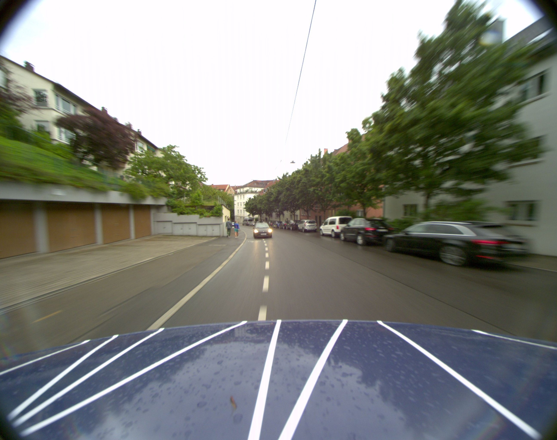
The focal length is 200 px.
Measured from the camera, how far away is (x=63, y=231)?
9.12 metres

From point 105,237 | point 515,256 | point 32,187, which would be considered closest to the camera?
point 515,256

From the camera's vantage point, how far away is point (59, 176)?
8.70 meters

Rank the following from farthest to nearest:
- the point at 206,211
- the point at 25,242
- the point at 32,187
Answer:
the point at 206,211 > the point at 25,242 > the point at 32,187

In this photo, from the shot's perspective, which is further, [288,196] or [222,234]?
[288,196]

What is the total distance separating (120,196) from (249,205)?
51.6m

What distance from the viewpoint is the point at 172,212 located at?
58.0ft

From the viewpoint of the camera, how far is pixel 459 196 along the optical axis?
822 centimetres

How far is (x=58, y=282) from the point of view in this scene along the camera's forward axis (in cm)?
516

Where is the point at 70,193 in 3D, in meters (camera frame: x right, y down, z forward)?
(-9.14, -1.26, 8.53)

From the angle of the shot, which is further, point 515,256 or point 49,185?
point 49,185

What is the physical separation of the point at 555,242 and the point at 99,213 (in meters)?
22.3

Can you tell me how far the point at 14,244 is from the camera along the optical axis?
24.0ft

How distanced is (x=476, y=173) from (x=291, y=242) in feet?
33.5

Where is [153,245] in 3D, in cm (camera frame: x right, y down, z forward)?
(-814, 149, 1263)

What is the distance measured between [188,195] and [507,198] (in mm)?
23818

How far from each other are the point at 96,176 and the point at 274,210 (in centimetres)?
4279

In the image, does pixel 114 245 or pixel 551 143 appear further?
pixel 114 245

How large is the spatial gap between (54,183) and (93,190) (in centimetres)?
200

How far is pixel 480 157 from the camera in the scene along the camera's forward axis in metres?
8.02

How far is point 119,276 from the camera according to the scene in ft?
19.0

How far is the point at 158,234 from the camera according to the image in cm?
1724

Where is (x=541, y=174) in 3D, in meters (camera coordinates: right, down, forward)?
(11.60, -2.09, 8.66)
